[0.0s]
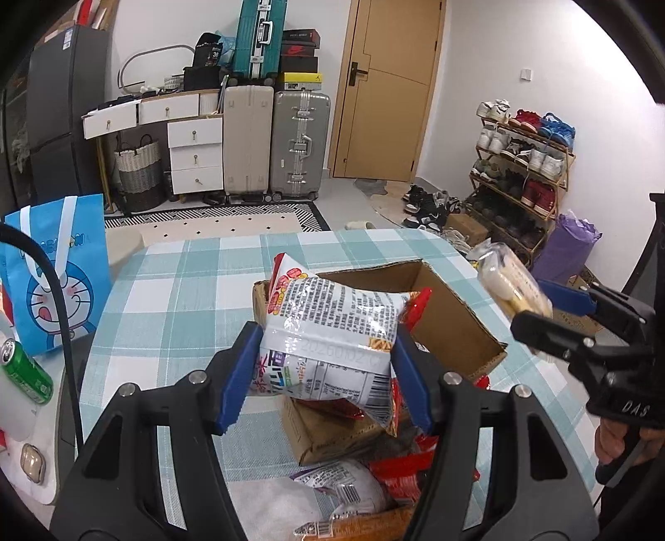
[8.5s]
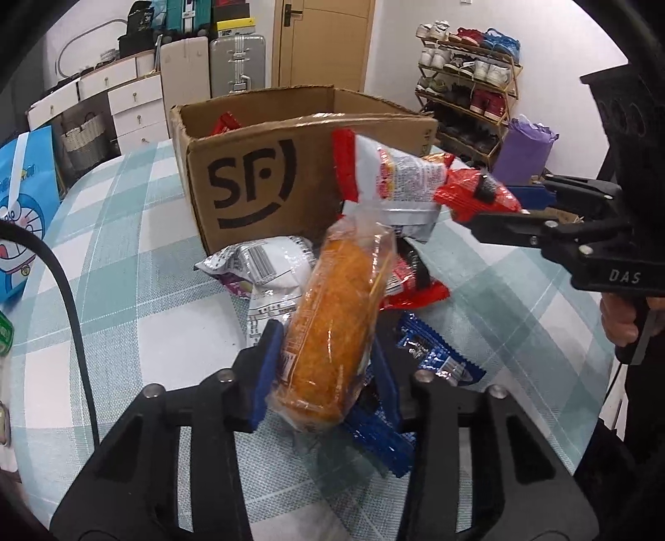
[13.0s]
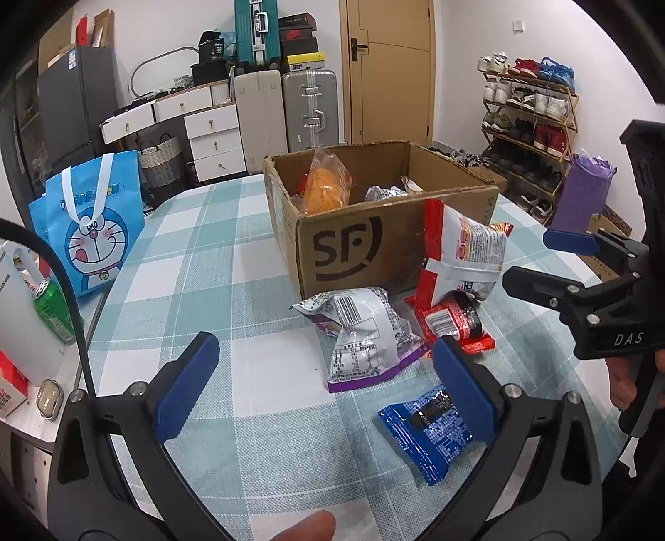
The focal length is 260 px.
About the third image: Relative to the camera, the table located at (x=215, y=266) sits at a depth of 35.9 cm.
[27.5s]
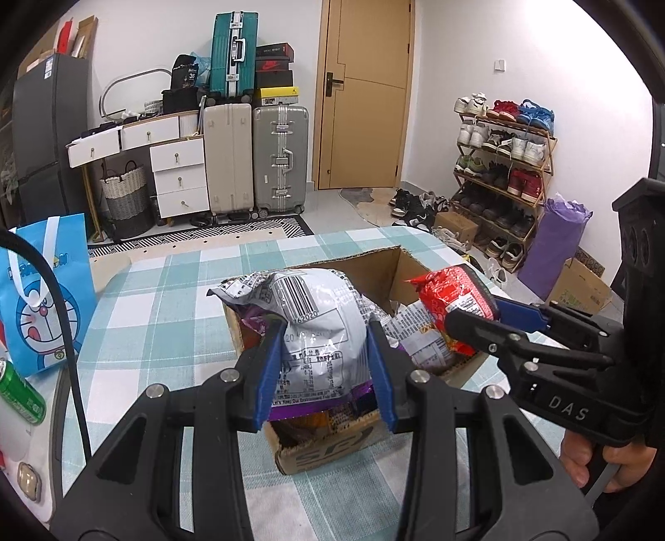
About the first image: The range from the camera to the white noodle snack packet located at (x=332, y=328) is 12.0 cm.
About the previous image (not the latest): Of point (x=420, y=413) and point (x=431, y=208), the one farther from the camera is point (x=431, y=208).
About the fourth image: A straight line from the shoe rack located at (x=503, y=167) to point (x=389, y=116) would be 143.2 cm long.
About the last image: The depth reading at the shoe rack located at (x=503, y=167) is 157.1 cm.
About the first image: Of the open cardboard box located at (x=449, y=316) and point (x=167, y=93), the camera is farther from point (x=167, y=93).
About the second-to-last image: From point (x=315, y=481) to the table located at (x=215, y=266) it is 31.2 cm.
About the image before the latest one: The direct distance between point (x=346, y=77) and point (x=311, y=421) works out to 270.7 cm.
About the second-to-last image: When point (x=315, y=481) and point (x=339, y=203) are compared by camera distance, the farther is point (x=339, y=203).
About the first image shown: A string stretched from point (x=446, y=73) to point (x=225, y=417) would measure 337.5 cm.
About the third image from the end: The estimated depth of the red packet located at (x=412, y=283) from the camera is 19.3 cm.
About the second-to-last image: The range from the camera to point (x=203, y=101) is 147.7 cm.
